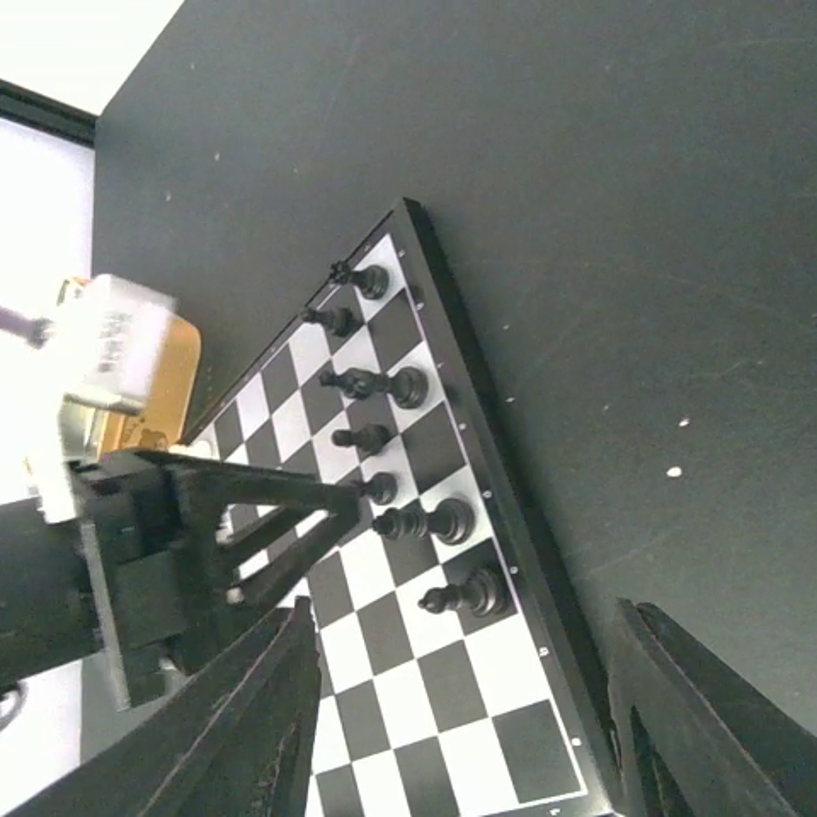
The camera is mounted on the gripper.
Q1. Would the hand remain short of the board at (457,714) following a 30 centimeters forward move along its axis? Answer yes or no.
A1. no

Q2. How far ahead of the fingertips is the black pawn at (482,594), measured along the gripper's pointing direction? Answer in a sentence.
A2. Looking down the gripper's axis, the fingertips are behind the black pawn at (482,594) by 12.8 centimeters.

